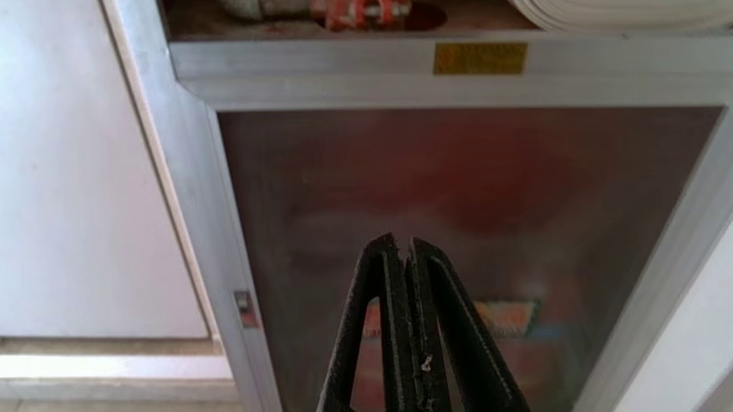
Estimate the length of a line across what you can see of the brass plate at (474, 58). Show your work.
Real size ~ 9.3 cm
Edge pixels: (434, 58), (525, 58)
Apparent size = 525 - 434 = 91 px
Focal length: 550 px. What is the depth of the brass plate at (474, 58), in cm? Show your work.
Depth = focal length * real size / apparent size = 550 * 9.3 / 91 = 56.2 cm
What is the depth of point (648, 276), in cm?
77.3
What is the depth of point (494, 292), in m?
0.811
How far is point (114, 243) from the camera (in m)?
1.037
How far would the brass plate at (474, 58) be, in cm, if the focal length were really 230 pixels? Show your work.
Depth = focal length * real size / apparent size = 230 * 9.3 / 91 = 23.5 cm
